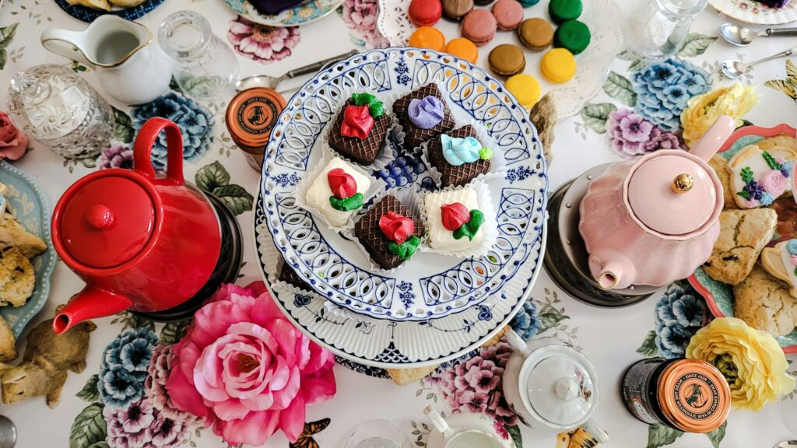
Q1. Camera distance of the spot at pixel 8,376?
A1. Roughly 59.0 cm

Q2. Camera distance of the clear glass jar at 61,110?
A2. Roughly 64.0 cm

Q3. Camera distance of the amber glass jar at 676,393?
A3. Roughly 57.6 cm

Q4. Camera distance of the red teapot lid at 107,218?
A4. Roughly 48.8 cm

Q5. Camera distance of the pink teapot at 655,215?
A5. Roughly 53.4 cm

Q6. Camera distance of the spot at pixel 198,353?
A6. Roughly 59.5 cm

